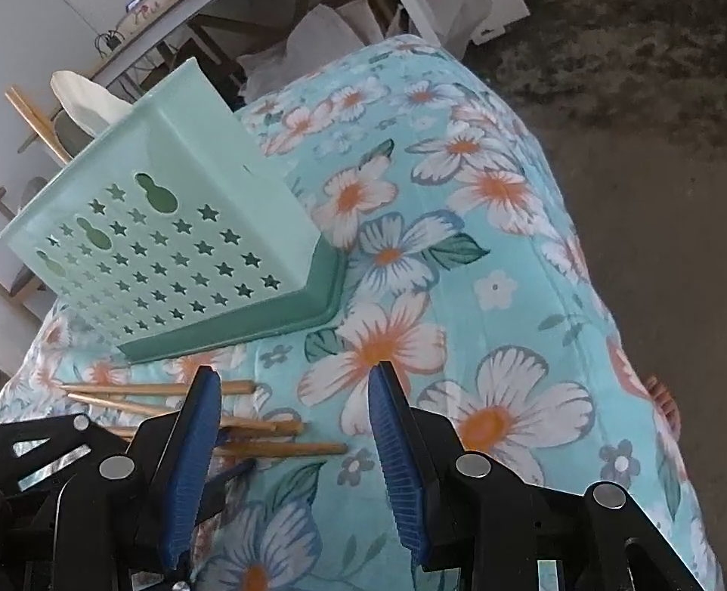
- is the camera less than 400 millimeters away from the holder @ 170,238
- Yes.
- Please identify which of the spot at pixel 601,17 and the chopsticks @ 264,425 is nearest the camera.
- Between the spot at pixel 601,17 and the chopsticks @ 264,425, the lens is nearest to the chopsticks @ 264,425.
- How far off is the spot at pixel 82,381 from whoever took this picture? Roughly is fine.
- In this image, the depth of the spot at pixel 82,381 is roughly 307 millimeters.
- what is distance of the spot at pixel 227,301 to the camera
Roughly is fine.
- Seen from the camera, the spot at pixel 227,301 lies at a depth of 234 millimeters.
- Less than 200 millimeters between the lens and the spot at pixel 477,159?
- No.
